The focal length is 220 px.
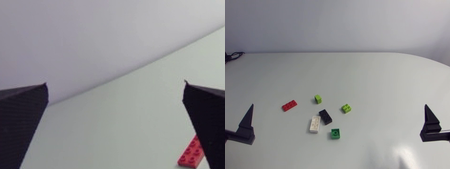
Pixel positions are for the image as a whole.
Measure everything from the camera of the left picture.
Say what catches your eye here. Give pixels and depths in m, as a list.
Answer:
- red brick (190, 151): 0.308 m

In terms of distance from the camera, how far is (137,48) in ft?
2.593

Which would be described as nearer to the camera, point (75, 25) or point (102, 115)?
point (102, 115)

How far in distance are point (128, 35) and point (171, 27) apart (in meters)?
0.166

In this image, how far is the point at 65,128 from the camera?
23.94 inches

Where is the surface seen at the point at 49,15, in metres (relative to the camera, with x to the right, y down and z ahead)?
(-0.232, -0.241, 0.733)

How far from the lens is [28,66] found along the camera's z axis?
798 millimetres

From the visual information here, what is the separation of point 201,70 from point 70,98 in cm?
48.9

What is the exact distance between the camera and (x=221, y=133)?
0.078 metres

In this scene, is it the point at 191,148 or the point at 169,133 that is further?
the point at 169,133

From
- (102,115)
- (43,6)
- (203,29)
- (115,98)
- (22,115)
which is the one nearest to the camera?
(22,115)

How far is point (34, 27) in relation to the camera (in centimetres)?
74.5

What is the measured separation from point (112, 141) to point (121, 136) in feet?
0.073

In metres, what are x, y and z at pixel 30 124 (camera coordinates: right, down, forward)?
(-0.036, 0.019, 0.092)

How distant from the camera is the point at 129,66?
81.4 cm

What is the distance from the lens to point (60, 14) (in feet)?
2.407

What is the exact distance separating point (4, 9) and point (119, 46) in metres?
0.464

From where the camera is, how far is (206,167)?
0.277 m
